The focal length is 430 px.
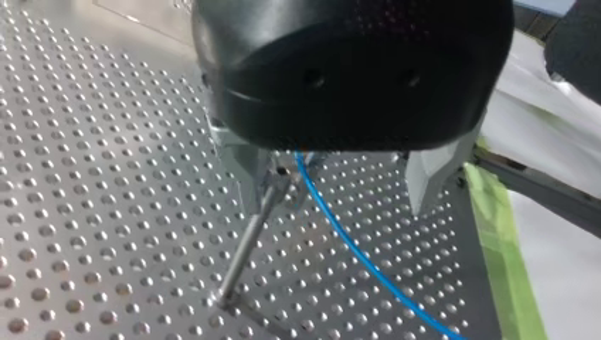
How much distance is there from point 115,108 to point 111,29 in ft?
0.42

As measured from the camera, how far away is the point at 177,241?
306mm

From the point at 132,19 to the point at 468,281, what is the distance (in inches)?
17.26

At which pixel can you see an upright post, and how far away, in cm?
(248, 245), 25.1 cm

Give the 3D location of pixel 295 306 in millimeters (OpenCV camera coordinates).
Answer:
(-7, 88, 309)

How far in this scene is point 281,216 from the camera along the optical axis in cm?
35.7

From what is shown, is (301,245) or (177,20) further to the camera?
(177,20)

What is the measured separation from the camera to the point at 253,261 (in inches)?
12.53

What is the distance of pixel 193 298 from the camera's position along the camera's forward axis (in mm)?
282

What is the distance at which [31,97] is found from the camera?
347 millimetres

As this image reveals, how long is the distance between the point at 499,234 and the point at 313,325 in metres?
0.25

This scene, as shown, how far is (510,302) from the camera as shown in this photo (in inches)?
15.32

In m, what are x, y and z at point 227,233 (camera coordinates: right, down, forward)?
(-0.059, 0.038, 0.328)

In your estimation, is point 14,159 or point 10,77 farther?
point 10,77

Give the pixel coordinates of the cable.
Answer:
(355, 248)

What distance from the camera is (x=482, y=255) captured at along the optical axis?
42.0 centimetres

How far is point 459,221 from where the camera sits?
1.454 feet

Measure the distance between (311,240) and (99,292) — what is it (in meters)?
0.16

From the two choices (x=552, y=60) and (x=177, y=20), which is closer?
(x=177, y=20)
